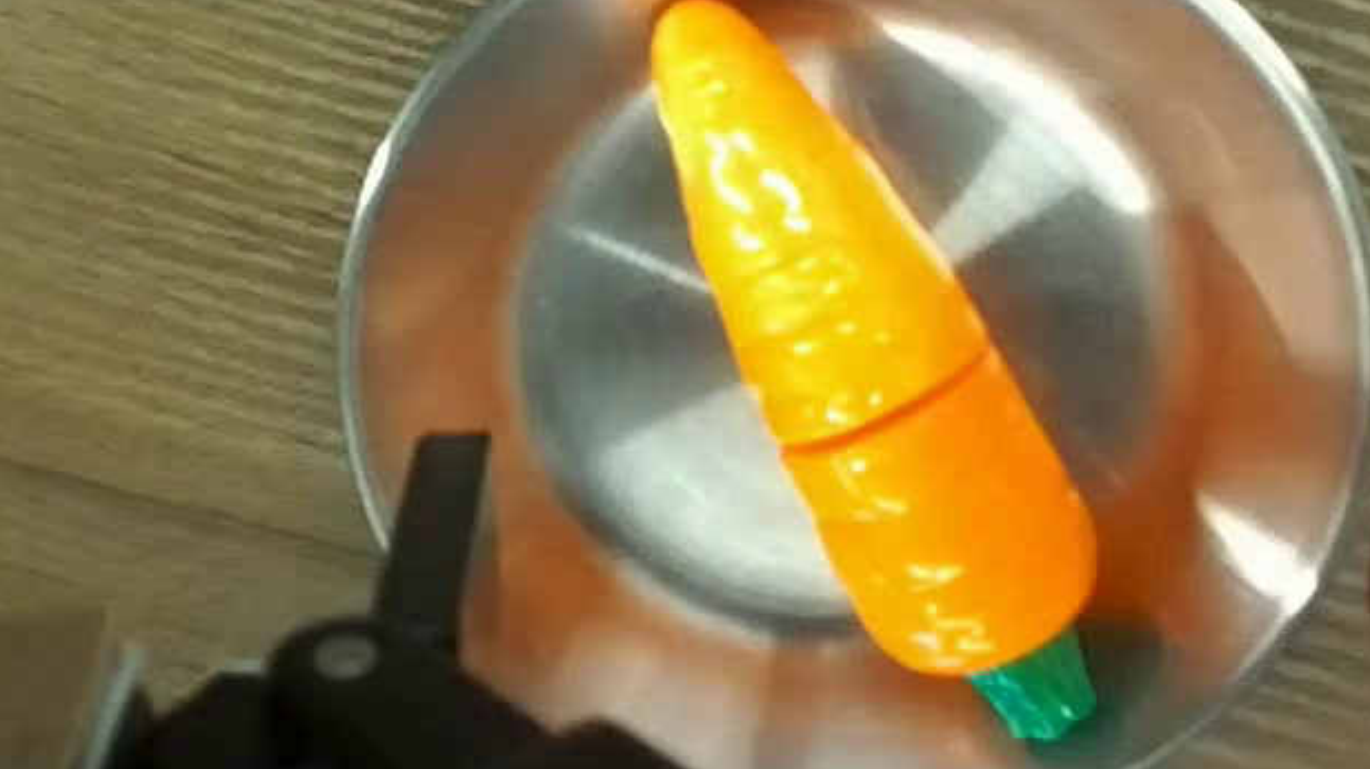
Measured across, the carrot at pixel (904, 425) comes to 31 millimetres.
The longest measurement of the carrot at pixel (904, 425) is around 115 millimetres.
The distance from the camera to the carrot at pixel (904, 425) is 210 millimetres.
